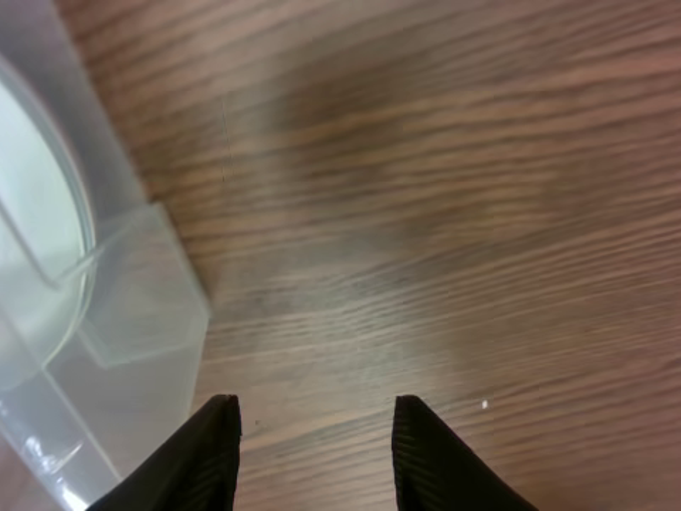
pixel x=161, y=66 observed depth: 18.6 centimetres.
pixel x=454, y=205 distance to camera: 21.7 centimetres.
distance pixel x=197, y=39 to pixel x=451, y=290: 16.4 centimetres.
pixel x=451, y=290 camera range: 23.6 centimetres.
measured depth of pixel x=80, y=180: 19.1 centimetres.
